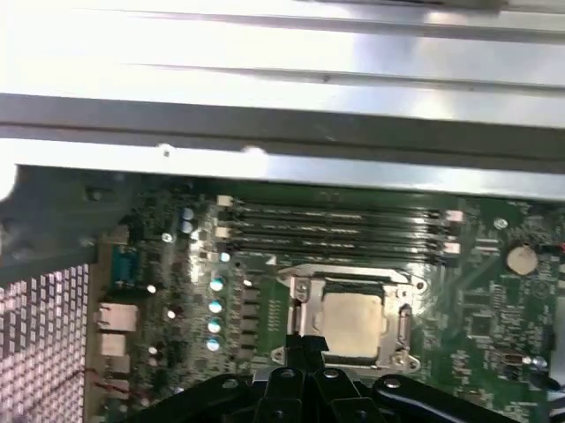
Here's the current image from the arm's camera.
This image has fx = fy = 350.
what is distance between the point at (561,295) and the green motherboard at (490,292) Around 5.0cm.
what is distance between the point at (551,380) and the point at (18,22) Around 45.9cm.
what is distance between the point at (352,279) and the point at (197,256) Around 11.0cm.
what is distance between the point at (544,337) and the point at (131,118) Around 29.2cm.
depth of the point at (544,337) Depth: 24.3cm.
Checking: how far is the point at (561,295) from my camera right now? Looks like 24.3cm.
